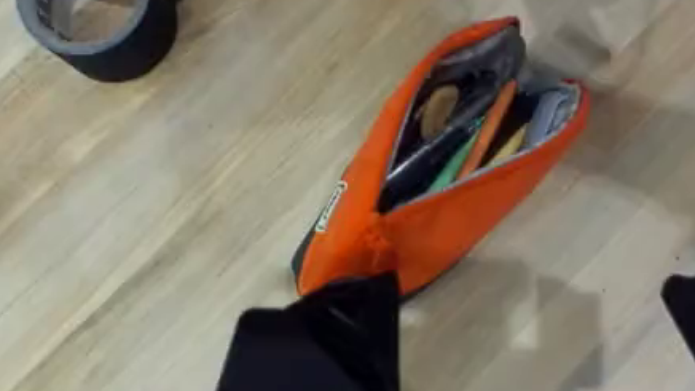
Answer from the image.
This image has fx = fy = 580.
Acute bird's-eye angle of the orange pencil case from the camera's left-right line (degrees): 51 degrees
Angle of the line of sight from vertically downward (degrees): 13 degrees
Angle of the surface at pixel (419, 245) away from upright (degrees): 36 degrees
